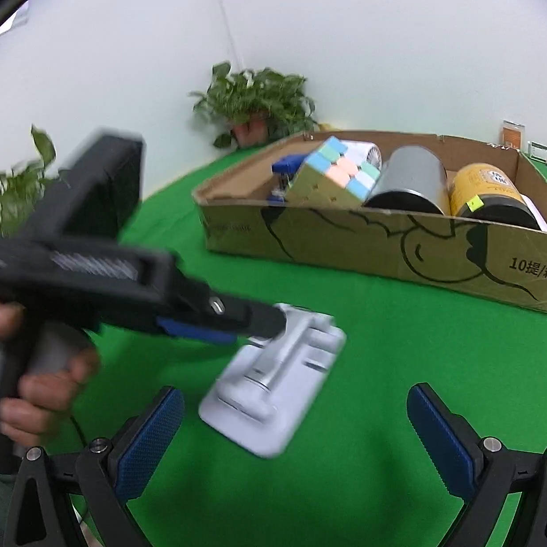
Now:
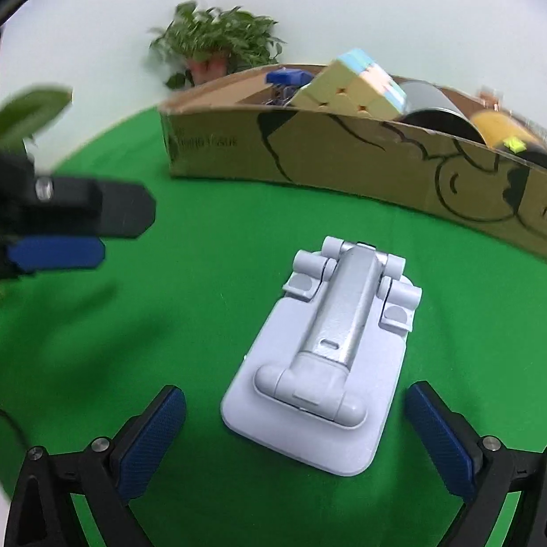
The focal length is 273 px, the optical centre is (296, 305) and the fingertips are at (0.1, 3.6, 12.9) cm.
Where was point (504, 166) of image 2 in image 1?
[461, 229]
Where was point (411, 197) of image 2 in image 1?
[385, 268]
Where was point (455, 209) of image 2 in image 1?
[425, 275]
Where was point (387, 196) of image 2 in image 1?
[366, 269]
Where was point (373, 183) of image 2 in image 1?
[353, 260]
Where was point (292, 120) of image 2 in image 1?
[284, 213]
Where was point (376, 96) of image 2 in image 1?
[340, 189]
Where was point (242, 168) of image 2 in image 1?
[256, 248]
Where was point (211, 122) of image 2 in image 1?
[229, 212]
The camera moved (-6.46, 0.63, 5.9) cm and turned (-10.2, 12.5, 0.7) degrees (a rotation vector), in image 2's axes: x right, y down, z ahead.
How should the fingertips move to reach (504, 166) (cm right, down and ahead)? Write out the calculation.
In image 1: (461, 229)
Lens distortion: too large to triangulate
Depth by eye ≈ 13.9 cm
Right of the camera ≈ 15.6 cm
Down from the camera ≈ -10.5 cm
From the fingertips = (right, down, depth) − fingertips = (15.6, -10.5, 13.9) − (0.1, 3.6, 12.9) = (15.5, -14.1, 1.0) cm
Between the fingers? no
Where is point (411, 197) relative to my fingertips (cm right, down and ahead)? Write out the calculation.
In image 1: (385, 268)
Lens distortion: too large to triangulate
Depth by eye ≈ 20.0 cm
Right of the camera ≈ 9.6 cm
Down from the camera ≈ -9.0 cm
From the fingertips = (right, down, depth) − fingertips = (9.6, -9.0, 20.0) − (0.1, 3.6, 12.9) = (9.5, -12.6, 7.1) cm
Between the fingers? no
